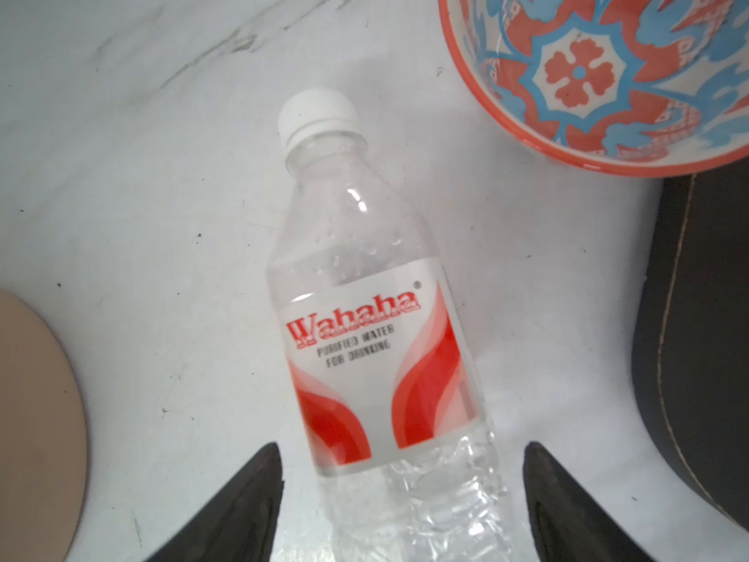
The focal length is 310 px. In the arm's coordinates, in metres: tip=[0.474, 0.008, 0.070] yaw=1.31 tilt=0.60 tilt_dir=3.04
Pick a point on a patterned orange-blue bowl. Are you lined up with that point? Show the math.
Patterned orange-blue bowl: pixel (646, 73)
Where the gripper would land if lowered straight down: (417, 411)
Gap right in the picture ≈ 0.100 m
Gap up in the picture ≈ 0.136 m
Picture right, in the arm's axes = (cos(yaw), sin(yaw)) = (cos(1.31), sin(1.31)) = (0.258, 0.966)
Picture up, in the arm's axes = (-sin(yaw), cos(yaw)) = (-0.966, 0.258)
Move = gap right × picture right + gap up × picture up = 0.100 × (0.258, 0.966) + 0.136 × (-0.966, 0.258) = (-0.106, 0.132) m
Goal = tip + move = (0.474, 0.008) + (-0.106, 0.132) = (0.368, 0.140) m
Distance to move = √((-0.106)² + 0.132²) = 0.169 m
Lined up (within 0.02 m)? 0.169 ≥ 0.02, so no
